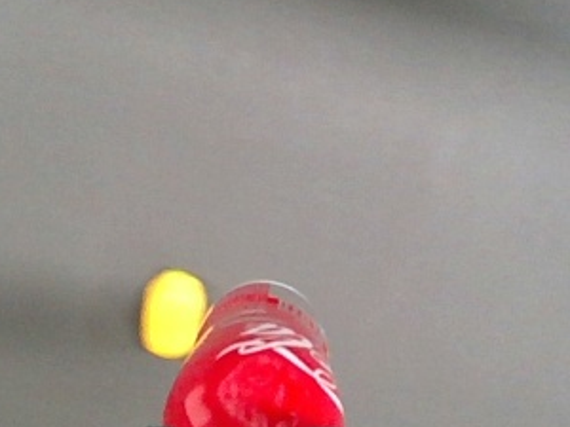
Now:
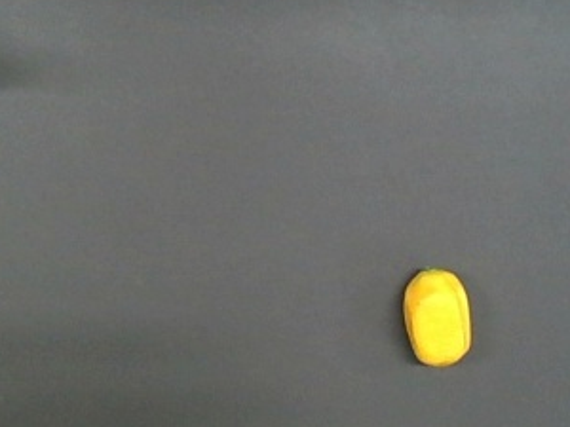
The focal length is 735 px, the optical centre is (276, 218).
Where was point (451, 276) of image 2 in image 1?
[196, 281]
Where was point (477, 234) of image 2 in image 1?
[231, 251]
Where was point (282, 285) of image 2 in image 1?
[46, 250]
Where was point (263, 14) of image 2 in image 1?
[91, 4]
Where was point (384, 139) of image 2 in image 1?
[170, 145]
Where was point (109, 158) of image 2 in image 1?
out of view
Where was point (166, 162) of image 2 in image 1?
out of view
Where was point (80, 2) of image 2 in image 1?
out of view
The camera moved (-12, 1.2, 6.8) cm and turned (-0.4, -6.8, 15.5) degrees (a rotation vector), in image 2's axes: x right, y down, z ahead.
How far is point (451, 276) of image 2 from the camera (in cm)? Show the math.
Match in image 1: (196, 281)
Lens distortion: small
With the camera's turn undone = (196, 281) rotated by (0.4, 6.8, -15.5) degrees = (301, 283)
Shift in x = 301 - 451 = -150 px
Pixels from centre = 301 - 276 = 25 px
Depth = (focal length · move right - pixels from centre · move ahead) / shift = (735 · (-12) - 25 · 6.8) / (-150) = (-8820 - 170) / (-150) = -8990 / (-150) = 59.9 cm
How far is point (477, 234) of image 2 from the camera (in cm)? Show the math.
Match in image 1: (231, 251)
Lens distortion: small
With the camera's turn undone = (231, 251) rotated by (0.4, 6.8, -15.5) degrees = (327, 245)
Shift in x = 327 - 477 = -150 px
Pixels from centre = 327 - 276 = 51 px
Depth = (focal length · move right - pixels from centre · move ahead) / shift = (735 · (-12) - 51 · 6.8) / (-150) = (-8820 - 346.8) / (-150) = -9166.8 / (-150) = 61.1 cm
